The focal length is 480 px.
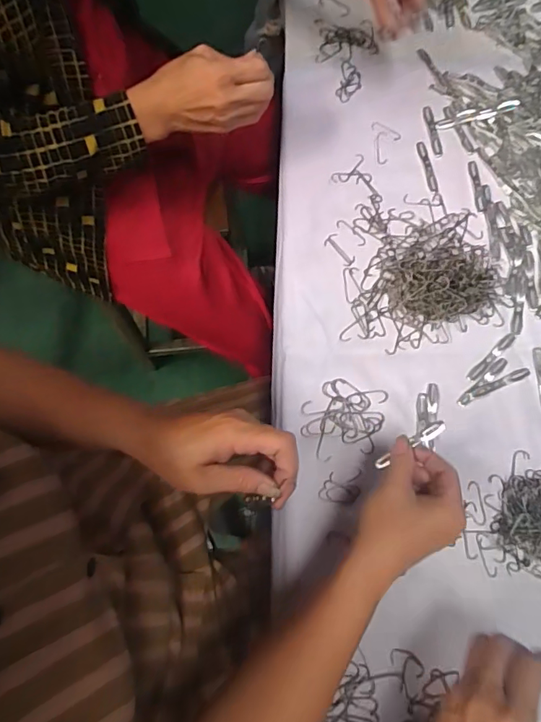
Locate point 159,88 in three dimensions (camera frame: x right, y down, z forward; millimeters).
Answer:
(-107, -264, 485)

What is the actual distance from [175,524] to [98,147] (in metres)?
0.400

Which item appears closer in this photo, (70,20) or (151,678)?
(151,678)

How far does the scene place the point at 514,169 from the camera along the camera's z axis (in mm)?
556

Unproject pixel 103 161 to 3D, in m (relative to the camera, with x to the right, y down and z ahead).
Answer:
(-0.172, -0.206, 0.515)

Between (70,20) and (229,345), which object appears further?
(229,345)

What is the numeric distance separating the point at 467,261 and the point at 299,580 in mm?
370

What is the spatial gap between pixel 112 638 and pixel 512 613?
0.345 meters

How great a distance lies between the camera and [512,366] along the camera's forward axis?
49.1cm

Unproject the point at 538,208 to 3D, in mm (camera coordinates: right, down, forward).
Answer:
(304, -171, 538)

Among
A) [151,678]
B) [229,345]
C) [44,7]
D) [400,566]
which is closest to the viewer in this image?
[400,566]

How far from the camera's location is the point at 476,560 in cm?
43.7

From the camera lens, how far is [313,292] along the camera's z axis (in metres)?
0.528

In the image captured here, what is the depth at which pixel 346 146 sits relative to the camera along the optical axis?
0.579 m

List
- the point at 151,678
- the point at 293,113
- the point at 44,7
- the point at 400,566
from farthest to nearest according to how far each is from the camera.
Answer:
the point at 293,113 > the point at 44,7 > the point at 151,678 > the point at 400,566

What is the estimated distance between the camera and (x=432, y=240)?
0.537 metres

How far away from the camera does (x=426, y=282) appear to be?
499mm

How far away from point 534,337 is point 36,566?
0.494m

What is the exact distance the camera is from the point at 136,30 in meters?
0.607

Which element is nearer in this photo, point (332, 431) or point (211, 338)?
point (332, 431)

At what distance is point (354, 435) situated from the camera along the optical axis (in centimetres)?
47.6

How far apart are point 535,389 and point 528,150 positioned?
11.21 inches

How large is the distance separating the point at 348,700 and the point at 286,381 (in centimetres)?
29.4
